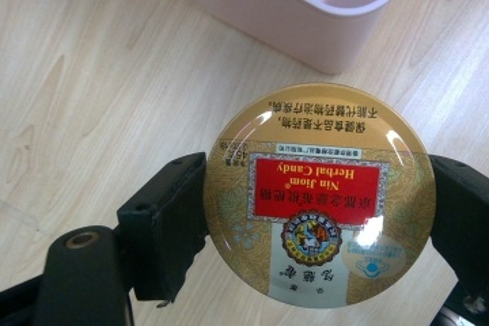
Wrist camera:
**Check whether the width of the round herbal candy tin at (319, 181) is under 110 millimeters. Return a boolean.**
true

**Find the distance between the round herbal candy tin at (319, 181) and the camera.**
Estimated at 8.5 centimeters.

